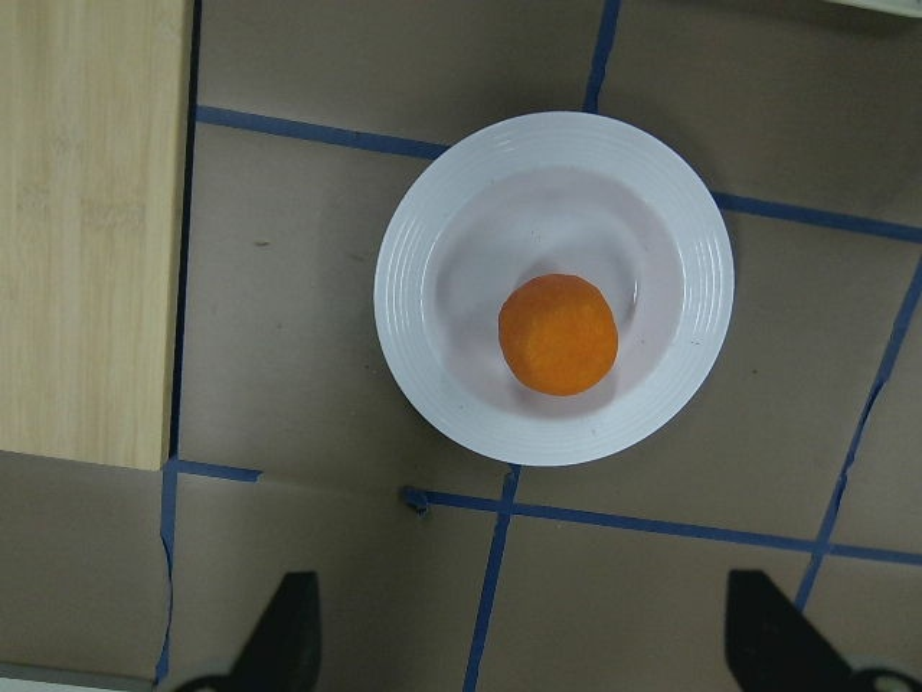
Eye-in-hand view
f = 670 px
[request] In the image from the wrist camera, what shift lines the gripper up on the orange near column 558, row 332, in centimeters? Round it.
[reply] right by 4cm; up by 4cm
[request] What is the projected distance from the fingertips to the orange near column 558, row 332 along the approach direction, in centimeters? Round it.
[reply] 22cm
